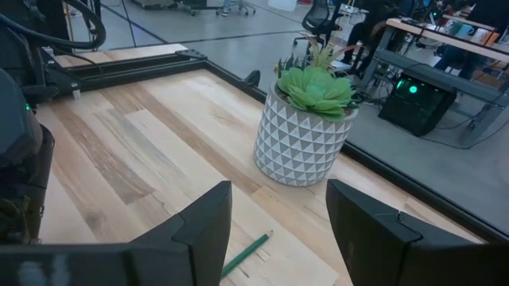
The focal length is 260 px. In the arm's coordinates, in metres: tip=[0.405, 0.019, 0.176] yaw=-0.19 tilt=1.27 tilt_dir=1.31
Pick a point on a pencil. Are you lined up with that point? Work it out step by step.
Pencil: at (251, 249)
Going straight down, the gripper lands: below the image
Gap right in the image ~ 0.028 m
Gap up in the image ~ 0.086 m
Image right, in the arm's axes = (cos(yaw), sin(yaw)) = (cos(-0.19), sin(-0.19)) = (0.982, -0.189)
Image up, in the arm's axes = (-sin(yaw), cos(yaw)) = (0.189, 0.982)
Move = gap right * image right + gap up * image up = 0.028 * (0.982, -0.189) + 0.086 * (0.189, 0.982) = (0.044, 0.079) m
Target = tip + move = (0.405, 0.019) + (0.044, 0.079) = (0.449, 0.098) m
Distance to move = sqrt(0.044**2 + 0.079**2) = 0.090 m
Lined up (within 0.02 m)? 0.090 >= 0.02, so no
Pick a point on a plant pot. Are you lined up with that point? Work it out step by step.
Plant pot: at (299, 139)
Going straight down, the gripper lands: below the image
Gap right in the image ~ 0.073 m
Gap up in the image ~ 0.200 m
Image right, in the arm's axes = (cos(yaw), sin(yaw)) = (cos(-0.19), sin(-0.19)) = (0.982, -0.189)
Image up, in the arm's axes = (-sin(yaw), cos(yaw)) = (0.189, 0.982)
Move = gap right * image right + gap up * image up = 0.073 * (0.982, -0.189) + 0.200 * (0.189, 0.982) = (0.109, 0.183) m
Target = tip + move = (0.405, 0.019) + (0.109, 0.183) = (0.514, 0.202) m
Distance to move = sqrt(0.109**2 + 0.183**2) = 0.213 m
Lined up (within 0.02 m)? 0.213 >= 0.02, so no
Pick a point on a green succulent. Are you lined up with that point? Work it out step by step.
Green succulent: at (319, 94)
Going straight down, the gripper lands: below the image
Gap right in the image ~ 0.083 m
Gap up in the image ~ 0.222 m
Image right, in the arm's axes = (cos(yaw), sin(yaw)) = (cos(-0.19), sin(-0.19)) = (0.982, -0.189)
Image up, in the arm's axes = (-sin(yaw), cos(yaw)) = (0.189, 0.982)
Move = gap right * image right + gap up * image up = 0.083 * (0.982, -0.189) + 0.222 * (0.189, 0.982) = (0.123, 0.202) m
Target = tip + move = (0.405, 0.019) + (0.123, 0.202) = (0.528, 0.221) m
Distance to move = sqrt(0.123**2 + 0.202**2) = 0.237 m
Lined up (within 0.02 m)? 0.237 >= 0.02, so no
